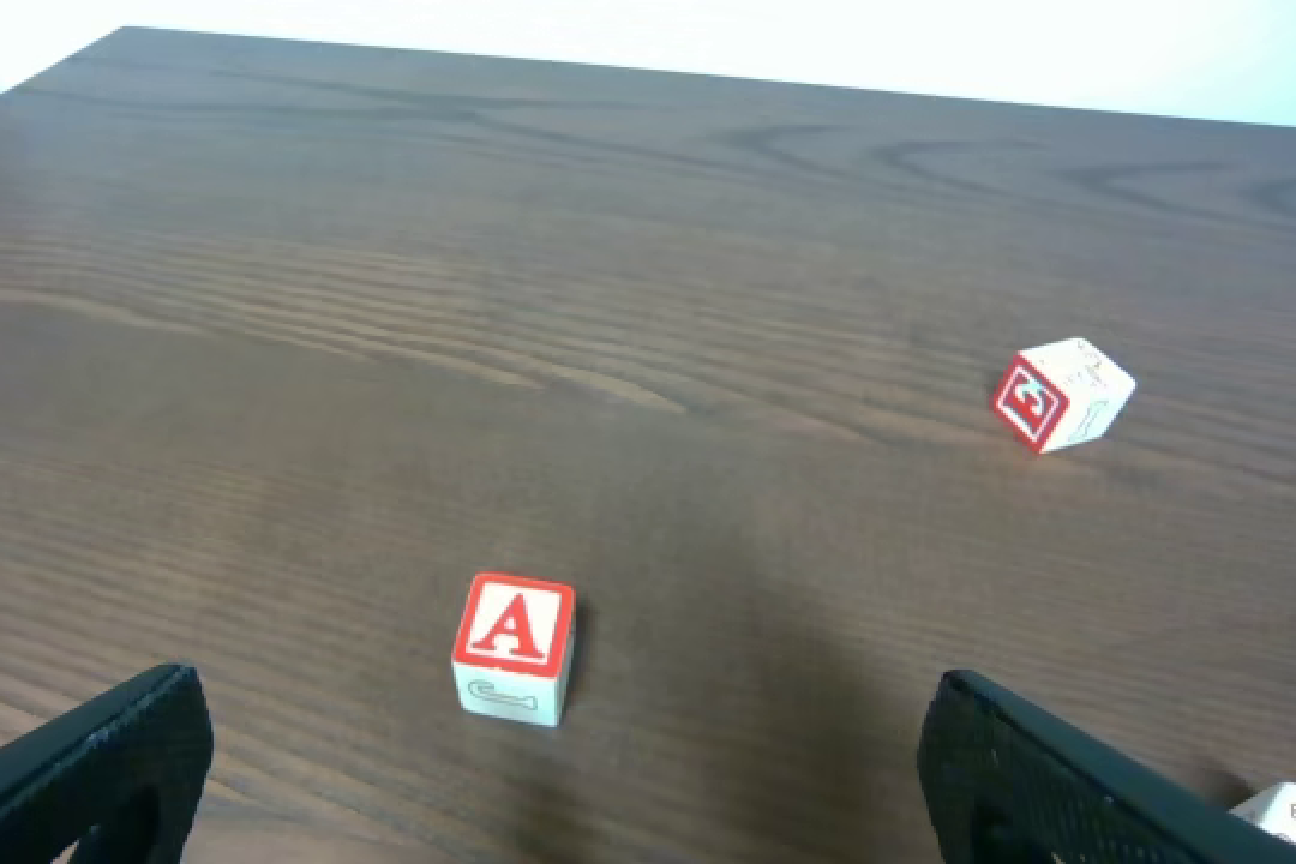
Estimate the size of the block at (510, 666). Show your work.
Real span ≈ 4.1 cm
Edge pixels: (501, 718), (526, 579)
Apparent span = √((526 − 501)² + (718 − 579)²) = 141 px
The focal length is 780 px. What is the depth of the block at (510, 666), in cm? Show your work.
Distance = focal length × real span / apparent span = 780 × 4.1 / 141 = 22.7 cm
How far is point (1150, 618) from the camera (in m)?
0.252
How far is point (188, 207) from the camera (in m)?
0.436
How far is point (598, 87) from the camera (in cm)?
53.7
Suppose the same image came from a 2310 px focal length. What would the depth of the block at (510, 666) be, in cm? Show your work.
Distance = focal length × real span / apparent span = 2310 × 4.1 / 141 = 67.2 cm
